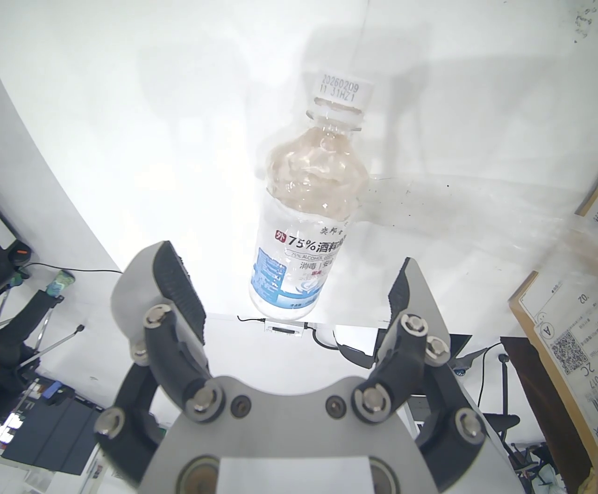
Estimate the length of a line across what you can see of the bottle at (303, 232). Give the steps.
Actual size ≈ 16.7 cm
Endpoints: (282, 320), (341, 75)
Size in pixels = sqrt((341 - 282)^2 + (320 - 75)^2) = 252 px
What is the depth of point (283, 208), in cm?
13.1
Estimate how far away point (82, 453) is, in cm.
293.6
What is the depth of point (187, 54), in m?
0.131
